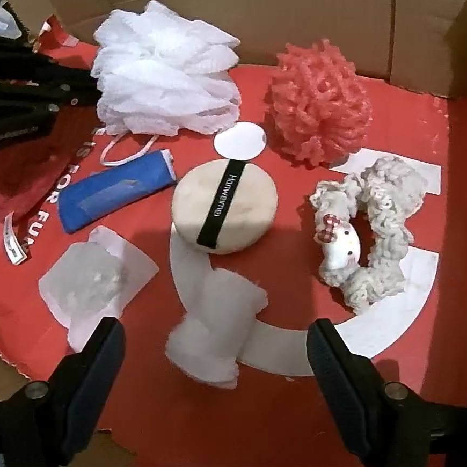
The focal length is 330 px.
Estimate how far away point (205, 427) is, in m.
0.125
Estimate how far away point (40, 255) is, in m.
0.196
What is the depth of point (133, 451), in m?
0.120
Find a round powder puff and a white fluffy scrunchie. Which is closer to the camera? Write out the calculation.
Round powder puff: at (250, 217), depth ≈ 15.4 cm
White fluffy scrunchie: at (391, 190), depth ≈ 12.1 cm
Comparison: 12.1 < 15.4
Closer: white fluffy scrunchie
